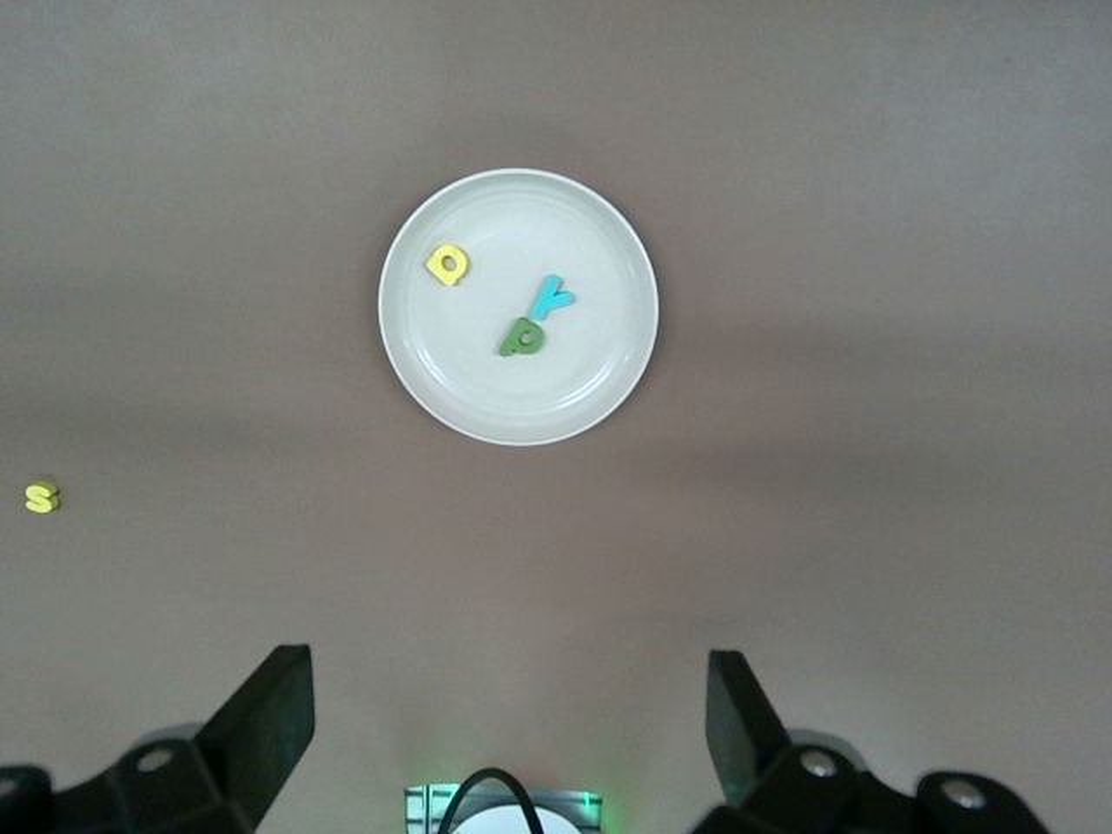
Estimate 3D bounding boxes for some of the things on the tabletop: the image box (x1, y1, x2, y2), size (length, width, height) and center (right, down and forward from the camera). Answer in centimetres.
- white plate: [379, 169, 659, 445], [19.3, 19.2, 2.0], [-2.7, -7.6, 49.1] cm

